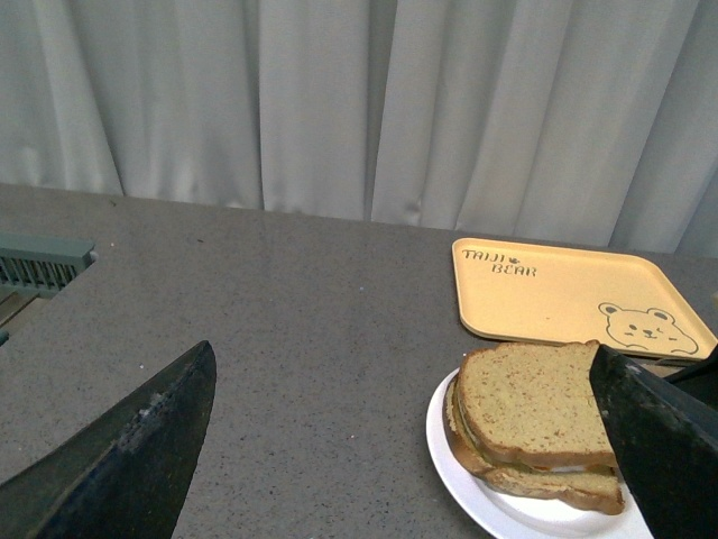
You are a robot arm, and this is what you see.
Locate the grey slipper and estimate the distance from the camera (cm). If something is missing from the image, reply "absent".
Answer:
absent
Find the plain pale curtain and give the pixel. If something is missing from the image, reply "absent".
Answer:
column 314, row 101
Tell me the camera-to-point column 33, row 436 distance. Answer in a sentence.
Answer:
Its depth is about 38.5 centimeters.
